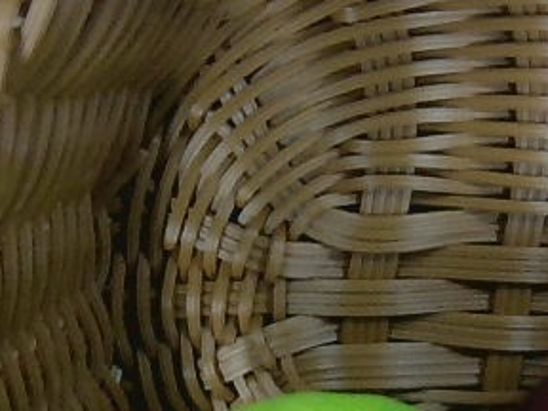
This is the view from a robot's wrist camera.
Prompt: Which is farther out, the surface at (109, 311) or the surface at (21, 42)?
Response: surface at (109, 311)

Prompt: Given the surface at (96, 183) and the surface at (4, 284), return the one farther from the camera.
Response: surface at (96, 183)

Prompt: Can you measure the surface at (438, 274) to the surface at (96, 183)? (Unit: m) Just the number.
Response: 0.08

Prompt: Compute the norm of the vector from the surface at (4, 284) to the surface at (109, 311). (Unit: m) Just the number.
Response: 0.04

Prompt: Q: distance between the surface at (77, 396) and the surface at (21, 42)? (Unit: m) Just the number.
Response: 0.09

